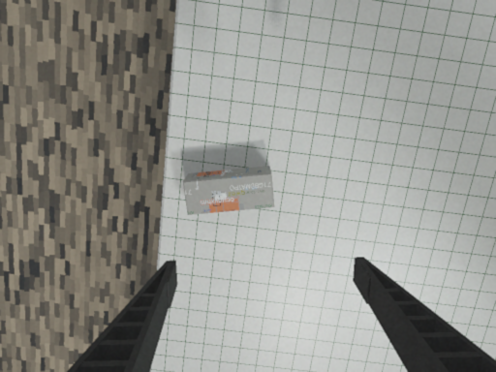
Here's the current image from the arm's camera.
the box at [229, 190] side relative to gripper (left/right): left
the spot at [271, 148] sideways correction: right 1.5 cm
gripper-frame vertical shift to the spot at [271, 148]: up 2.4 cm
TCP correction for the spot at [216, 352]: left 2.9 cm; down 14.9 cm
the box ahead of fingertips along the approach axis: 11.7 cm
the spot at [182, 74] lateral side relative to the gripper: left
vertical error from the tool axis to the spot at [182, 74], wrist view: up 7.6 cm
